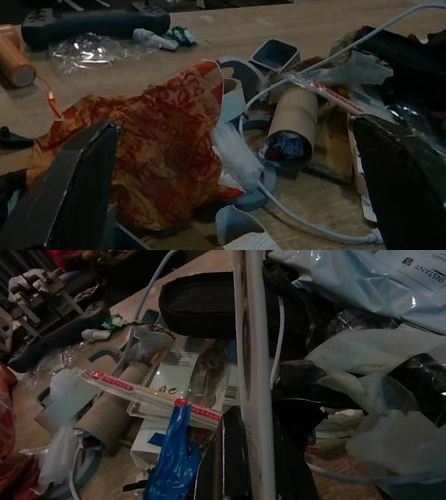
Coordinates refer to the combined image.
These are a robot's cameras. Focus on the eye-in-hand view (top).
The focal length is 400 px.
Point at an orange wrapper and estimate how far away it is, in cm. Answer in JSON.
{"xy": [159, 145], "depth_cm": 28.2}
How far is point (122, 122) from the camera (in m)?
0.28
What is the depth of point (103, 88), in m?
0.45
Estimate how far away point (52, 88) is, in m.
0.45
